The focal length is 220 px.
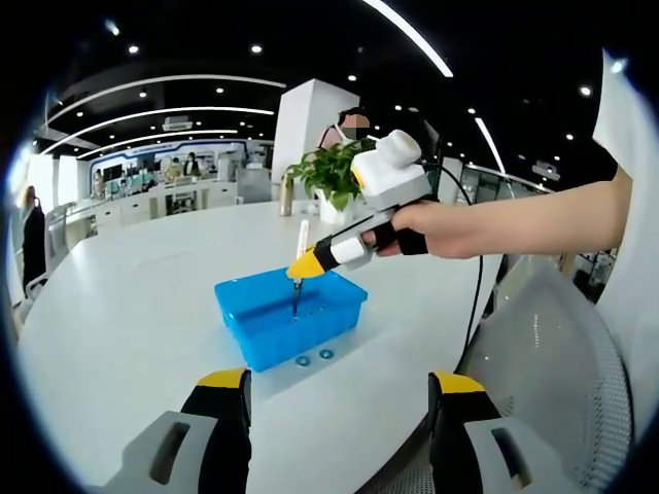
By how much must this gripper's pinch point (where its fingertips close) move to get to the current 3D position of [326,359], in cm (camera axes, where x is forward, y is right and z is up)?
(11.8, -2.2, -4.7)

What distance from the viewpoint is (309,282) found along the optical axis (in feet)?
1.130

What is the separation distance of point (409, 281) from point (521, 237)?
298 millimetres

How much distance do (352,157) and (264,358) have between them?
67.7cm

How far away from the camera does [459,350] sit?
0.854 ft

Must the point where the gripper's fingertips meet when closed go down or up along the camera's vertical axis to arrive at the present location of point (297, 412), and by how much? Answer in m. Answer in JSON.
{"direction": "down", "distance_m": 0.075}

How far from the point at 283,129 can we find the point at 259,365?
3.548 metres

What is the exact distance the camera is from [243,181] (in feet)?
7.395

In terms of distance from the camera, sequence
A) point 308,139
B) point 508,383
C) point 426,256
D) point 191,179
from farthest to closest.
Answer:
point 191,179 > point 308,139 > point 426,256 > point 508,383

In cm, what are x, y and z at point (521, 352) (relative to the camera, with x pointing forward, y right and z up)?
(20.7, 24.6, -11.7)

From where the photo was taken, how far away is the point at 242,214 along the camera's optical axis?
82.8 cm

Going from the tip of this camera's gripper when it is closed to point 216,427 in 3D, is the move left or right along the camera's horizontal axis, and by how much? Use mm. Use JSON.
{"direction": "left", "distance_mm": 47}

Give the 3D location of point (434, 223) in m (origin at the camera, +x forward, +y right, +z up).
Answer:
(0.194, 0.088, 0.042)

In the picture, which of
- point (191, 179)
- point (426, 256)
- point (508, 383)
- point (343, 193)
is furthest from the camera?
point (191, 179)

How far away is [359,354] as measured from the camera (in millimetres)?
247

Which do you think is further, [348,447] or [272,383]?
[272,383]

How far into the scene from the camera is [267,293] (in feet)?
0.982

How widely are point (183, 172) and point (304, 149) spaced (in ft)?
10.848

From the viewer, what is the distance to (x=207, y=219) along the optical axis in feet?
2.385

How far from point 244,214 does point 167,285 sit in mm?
592

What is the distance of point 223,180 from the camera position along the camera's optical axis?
2.657m

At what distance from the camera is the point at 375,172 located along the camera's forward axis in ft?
0.646

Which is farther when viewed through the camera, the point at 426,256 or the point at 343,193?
the point at 343,193

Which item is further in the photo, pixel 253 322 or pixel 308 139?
pixel 308 139

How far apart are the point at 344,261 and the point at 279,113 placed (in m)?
3.752

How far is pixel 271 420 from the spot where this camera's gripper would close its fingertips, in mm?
111

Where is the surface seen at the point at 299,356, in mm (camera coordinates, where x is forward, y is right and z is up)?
(232, -50, -102)
